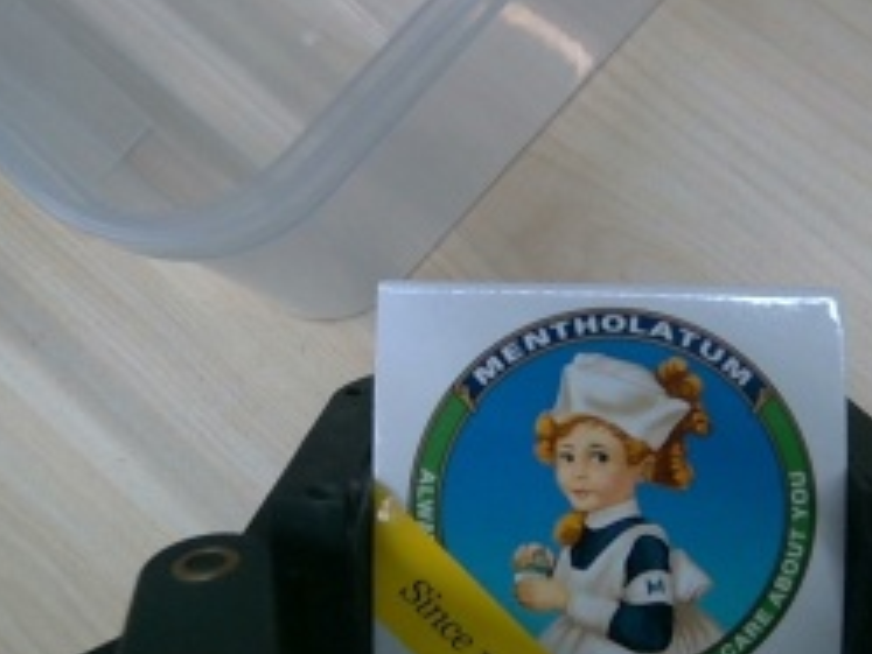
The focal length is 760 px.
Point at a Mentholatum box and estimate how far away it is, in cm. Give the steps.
Position in the image: (614, 435)
Edges: (379, 512), (842, 512)
Span in the image = 842 − 379 = 463 px
Physical span ≈ 4.8 cm
Distance = focal length × physical span ÷ span in the image = 760 × 4.8 ÷ 463 = 7.9 cm
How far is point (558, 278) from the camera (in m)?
0.228
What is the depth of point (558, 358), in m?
0.079
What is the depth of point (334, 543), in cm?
7.2
